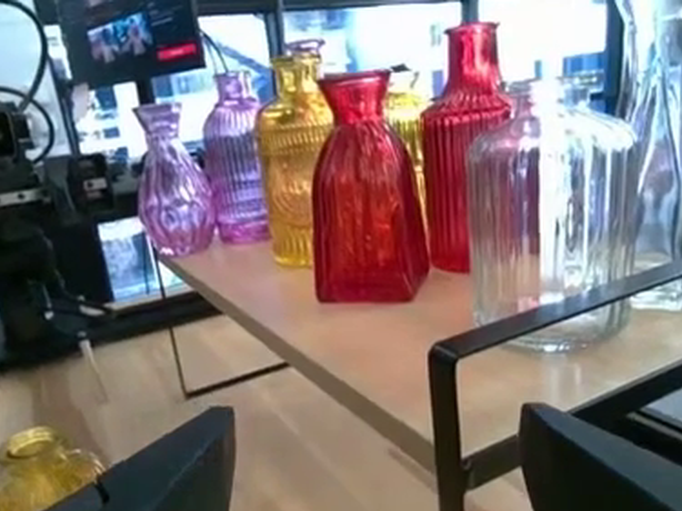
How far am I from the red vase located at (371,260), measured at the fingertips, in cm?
19.5 cm in a straight line.
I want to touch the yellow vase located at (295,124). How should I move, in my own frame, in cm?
It needs 2.9 cm left, 4.7 cm up and 28.3 cm forward.
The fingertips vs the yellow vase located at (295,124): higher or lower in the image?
In the image, the fingertips appear lower than the yellow vase located at (295,124).
